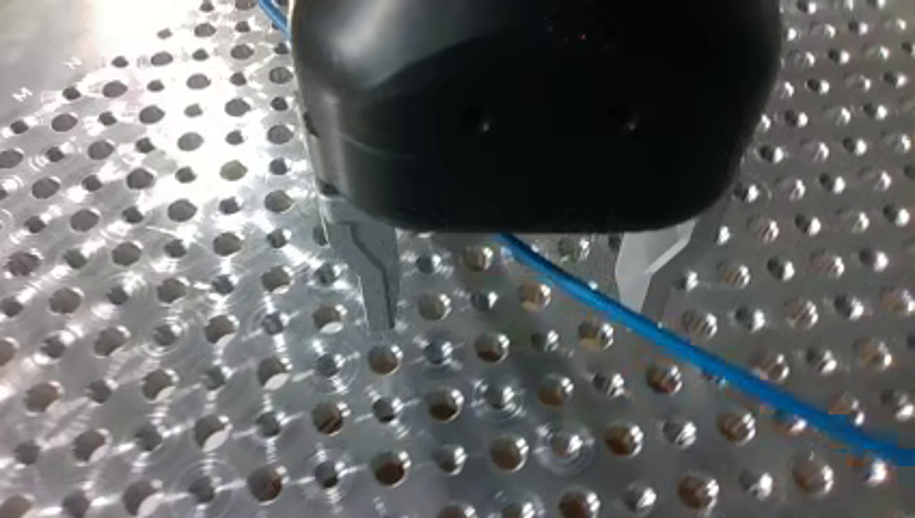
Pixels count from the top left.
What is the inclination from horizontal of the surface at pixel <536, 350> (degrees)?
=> 0
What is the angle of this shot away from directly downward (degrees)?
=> 34
